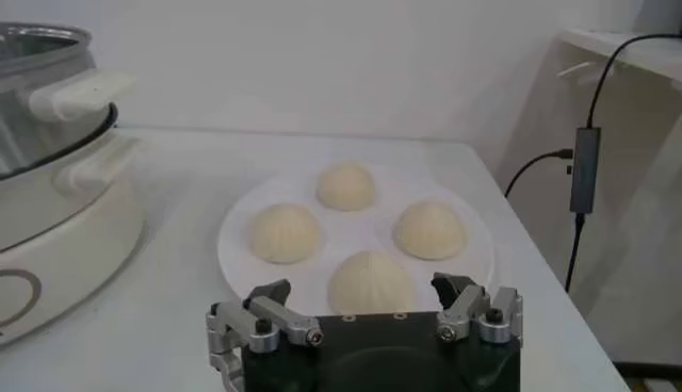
Question: How far is the spot at pixel x=562, y=34 from me, looking through this camera, in centimeters?
Answer: roughly 58.3 cm

Question: How far is the spot at pixel x=615, y=264 from me, looking through this camera, in centimeters?
Answer: roughly 61.4 cm

Question: How far is the spot at pixel x=223, y=148 from me, looking through this camera, in centimeters?
Answer: roughly 65.4 cm

Question: How far is the spot at pixel x=223, y=261 from me, looking through this camera, in centimeters?
Answer: roughly 36.2 cm

Question: How far is the spot at pixel x=607, y=371 from me, looking through this camera, in centimeters?
Answer: roughly 30.0 cm

Question: How far is the spot at pixel x=66, y=345 from me, looking through this camera, in centimeters?
Answer: roughly 30.1 cm

